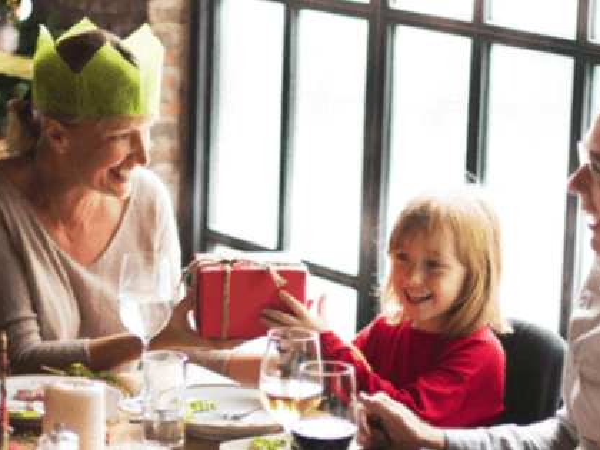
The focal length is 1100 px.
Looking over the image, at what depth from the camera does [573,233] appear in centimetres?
281

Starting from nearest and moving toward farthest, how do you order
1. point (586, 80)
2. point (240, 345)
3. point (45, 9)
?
1. point (240, 345)
2. point (586, 80)
3. point (45, 9)

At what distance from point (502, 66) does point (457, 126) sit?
251 millimetres

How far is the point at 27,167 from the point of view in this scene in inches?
94.1

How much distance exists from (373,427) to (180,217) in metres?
2.64

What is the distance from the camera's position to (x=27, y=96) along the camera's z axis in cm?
251

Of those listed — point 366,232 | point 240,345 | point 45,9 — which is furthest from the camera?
point 45,9

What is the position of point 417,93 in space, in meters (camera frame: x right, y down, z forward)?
(0.35, -0.40, 3.37)

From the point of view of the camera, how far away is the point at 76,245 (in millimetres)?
2402

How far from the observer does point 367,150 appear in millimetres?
3505

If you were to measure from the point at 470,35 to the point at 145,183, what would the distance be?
1107 millimetres

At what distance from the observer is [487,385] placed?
2.12m

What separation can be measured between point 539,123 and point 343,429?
5.57 ft

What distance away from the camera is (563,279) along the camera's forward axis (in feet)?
9.32

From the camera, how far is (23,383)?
1.93 m

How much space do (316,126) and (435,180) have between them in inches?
24.6

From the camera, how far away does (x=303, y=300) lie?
210 centimetres

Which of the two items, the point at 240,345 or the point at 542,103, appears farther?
the point at 542,103

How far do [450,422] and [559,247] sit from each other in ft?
3.09

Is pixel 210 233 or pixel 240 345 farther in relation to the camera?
pixel 210 233

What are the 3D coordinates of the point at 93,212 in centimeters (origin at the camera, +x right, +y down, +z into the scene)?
(-46, -3, 244)

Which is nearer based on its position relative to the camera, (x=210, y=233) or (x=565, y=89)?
(x=565, y=89)

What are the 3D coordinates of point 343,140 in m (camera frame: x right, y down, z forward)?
(0.14, -0.28, 3.70)
